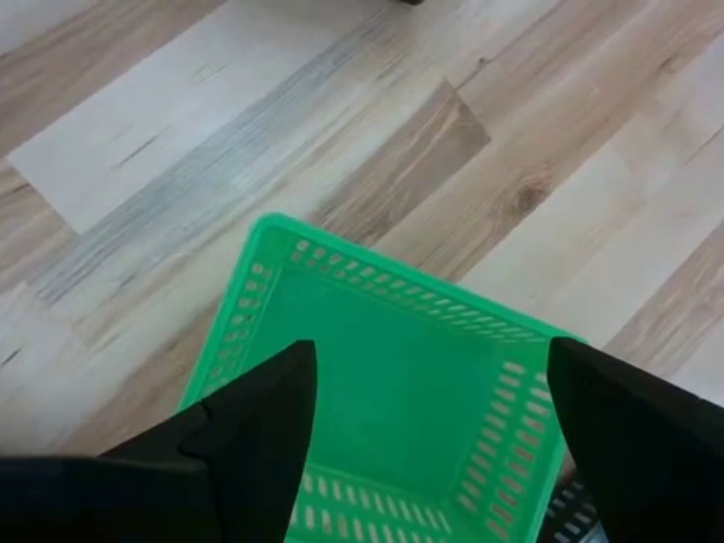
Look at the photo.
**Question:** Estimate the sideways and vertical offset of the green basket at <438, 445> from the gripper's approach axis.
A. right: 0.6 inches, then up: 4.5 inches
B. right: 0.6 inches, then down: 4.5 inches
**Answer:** B

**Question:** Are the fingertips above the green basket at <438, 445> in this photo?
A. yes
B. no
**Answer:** A

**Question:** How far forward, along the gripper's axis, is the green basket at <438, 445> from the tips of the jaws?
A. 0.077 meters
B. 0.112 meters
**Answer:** B

